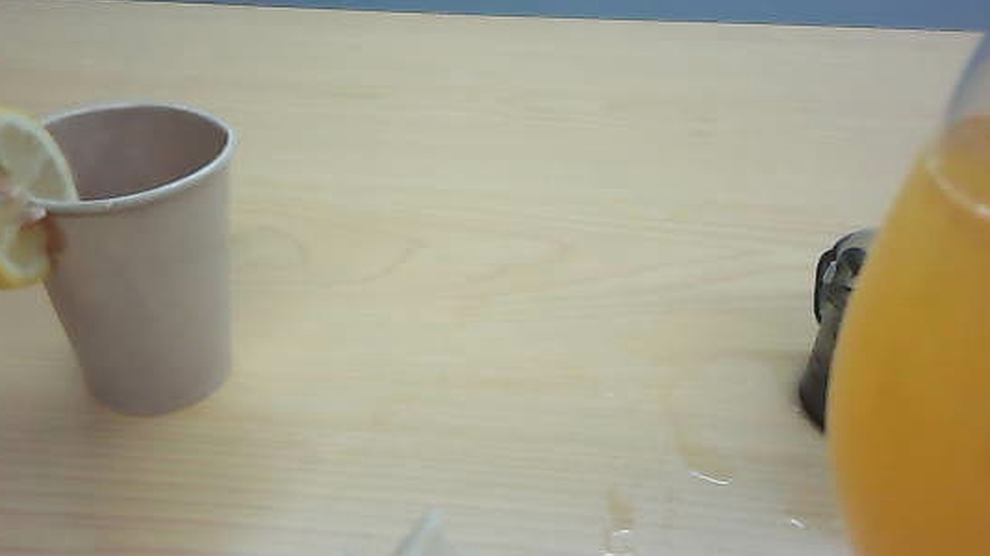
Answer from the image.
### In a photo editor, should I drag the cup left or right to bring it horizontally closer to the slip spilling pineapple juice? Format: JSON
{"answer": "right"}

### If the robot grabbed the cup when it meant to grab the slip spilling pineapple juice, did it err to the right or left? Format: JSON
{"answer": "left"}

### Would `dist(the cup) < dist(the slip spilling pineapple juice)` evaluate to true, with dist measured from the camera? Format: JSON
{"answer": "no"}

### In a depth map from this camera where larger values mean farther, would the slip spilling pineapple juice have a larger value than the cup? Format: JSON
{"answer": "no"}

